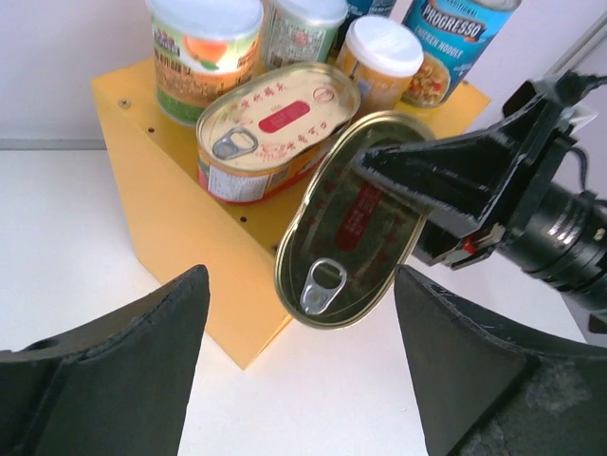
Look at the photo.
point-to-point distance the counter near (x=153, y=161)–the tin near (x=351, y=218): 0.177 meters
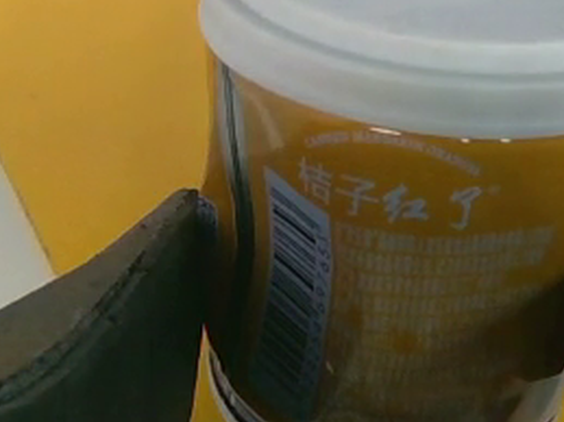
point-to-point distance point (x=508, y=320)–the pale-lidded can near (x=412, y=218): 0.023 meters
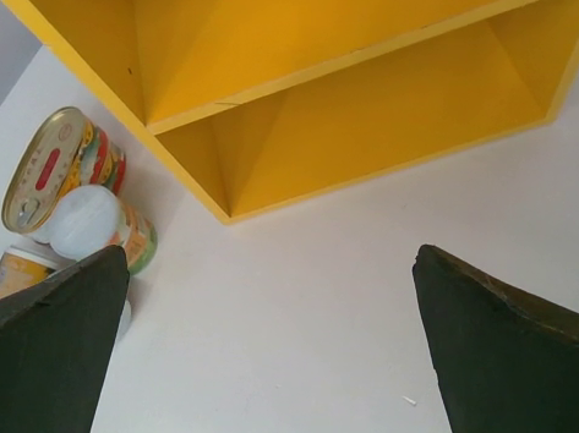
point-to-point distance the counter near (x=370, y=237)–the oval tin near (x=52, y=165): 0.338 meters
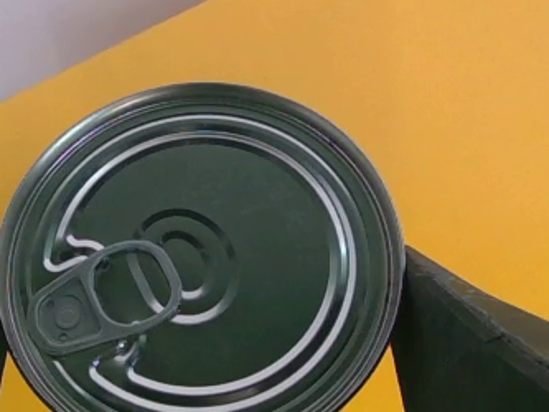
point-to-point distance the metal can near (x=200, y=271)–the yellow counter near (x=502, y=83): 0.218 meters
